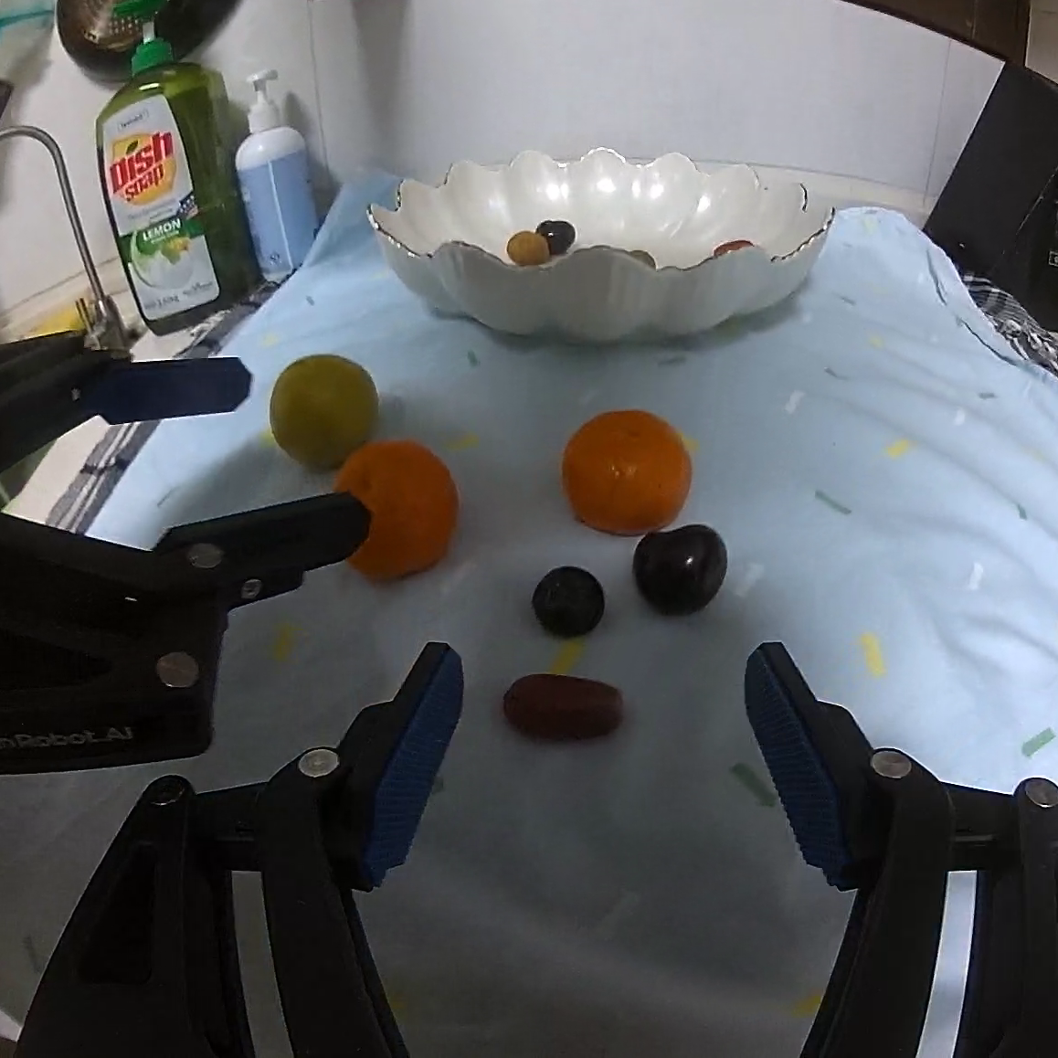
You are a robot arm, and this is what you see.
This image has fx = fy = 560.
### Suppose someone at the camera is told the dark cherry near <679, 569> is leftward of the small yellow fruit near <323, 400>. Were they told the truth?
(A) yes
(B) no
(B) no

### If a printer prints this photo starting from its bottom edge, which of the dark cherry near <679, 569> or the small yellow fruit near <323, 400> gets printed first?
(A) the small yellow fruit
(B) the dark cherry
(B) the dark cherry

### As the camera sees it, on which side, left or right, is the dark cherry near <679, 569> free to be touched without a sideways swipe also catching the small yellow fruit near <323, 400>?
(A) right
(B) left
(A) right

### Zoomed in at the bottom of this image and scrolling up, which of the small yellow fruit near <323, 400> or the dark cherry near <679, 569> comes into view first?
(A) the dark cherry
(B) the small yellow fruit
(A) the dark cherry

